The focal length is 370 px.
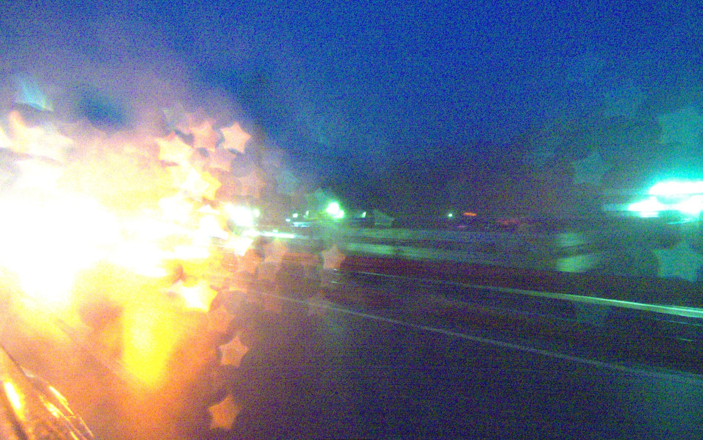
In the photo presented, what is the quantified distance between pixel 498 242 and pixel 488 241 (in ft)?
3.56

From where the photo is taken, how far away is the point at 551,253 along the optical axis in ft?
105

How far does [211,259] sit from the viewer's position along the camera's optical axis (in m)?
8.21

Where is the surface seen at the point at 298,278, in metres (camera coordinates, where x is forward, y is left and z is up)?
(24.06, 3.14, -3.80)

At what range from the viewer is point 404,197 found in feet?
89.2

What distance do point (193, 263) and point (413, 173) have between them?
22730 mm

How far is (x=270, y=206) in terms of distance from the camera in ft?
130

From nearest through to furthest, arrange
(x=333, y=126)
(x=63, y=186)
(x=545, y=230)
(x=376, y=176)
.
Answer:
(x=333, y=126), (x=376, y=176), (x=545, y=230), (x=63, y=186)

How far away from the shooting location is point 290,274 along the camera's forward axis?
85.2 feet

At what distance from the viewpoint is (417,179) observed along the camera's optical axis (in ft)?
90.2

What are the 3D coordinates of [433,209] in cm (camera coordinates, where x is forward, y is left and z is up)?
(2899, -696, 74)

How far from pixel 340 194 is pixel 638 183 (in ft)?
122

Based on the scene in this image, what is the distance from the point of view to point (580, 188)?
20.1m

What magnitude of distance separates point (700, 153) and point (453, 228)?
100 feet

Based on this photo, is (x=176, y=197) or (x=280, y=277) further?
(x=176, y=197)

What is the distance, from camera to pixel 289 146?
2.63 metres

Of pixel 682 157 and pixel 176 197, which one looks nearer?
pixel 682 157

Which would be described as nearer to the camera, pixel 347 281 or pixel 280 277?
pixel 347 281

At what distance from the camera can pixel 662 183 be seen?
58.2 feet

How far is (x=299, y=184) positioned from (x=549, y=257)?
78.0 feet

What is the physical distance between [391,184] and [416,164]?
3.58 meters

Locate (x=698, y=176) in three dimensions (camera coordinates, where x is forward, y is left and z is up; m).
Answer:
(16.28, -15.71, 1.82)

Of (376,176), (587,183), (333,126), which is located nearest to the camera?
(333,126)
